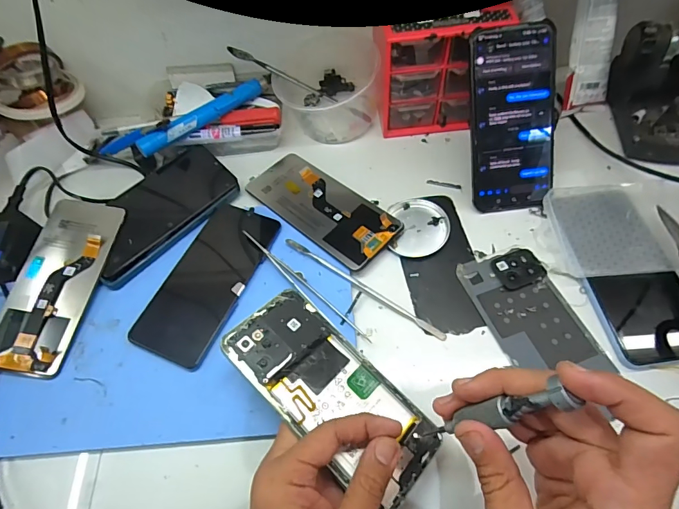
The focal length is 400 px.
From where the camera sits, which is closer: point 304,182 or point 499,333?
point 499,333

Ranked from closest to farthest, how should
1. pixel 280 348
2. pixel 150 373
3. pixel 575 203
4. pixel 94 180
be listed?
1. pixel 280 348
2. pixel 150 373
3. pixel 575 203
4. pixel 94 180

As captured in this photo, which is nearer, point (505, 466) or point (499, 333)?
point (505, 466)

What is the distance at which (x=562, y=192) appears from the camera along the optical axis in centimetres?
39.6

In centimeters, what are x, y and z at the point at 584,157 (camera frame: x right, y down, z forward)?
(26.5, -10.5, 43.7)

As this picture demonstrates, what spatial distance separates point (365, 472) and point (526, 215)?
11.28 inches

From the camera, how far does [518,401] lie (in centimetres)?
20.9

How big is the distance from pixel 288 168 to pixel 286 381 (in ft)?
0.810

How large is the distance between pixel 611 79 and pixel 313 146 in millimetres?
342

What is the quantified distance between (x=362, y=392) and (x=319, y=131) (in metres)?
0.315

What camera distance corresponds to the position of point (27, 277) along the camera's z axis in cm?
36.5

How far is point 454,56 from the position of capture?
40.7cm

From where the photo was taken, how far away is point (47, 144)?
46.0 centimetres

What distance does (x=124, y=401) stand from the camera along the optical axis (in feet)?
1.067

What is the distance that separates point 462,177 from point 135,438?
384 mm

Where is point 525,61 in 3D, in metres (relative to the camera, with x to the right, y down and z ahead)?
(0.171, -0.177, 0.370)

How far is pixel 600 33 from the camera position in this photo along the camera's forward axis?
1.392ft

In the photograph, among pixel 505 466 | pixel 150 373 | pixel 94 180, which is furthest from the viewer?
pixel 94 180

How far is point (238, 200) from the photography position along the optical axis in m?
0.431

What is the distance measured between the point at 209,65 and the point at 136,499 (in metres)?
0.454

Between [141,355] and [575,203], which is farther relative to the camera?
[575,203]

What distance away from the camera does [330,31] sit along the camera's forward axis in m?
0.474

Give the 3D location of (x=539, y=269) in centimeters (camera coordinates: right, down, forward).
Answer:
(18.2, 1.4, 36.6)
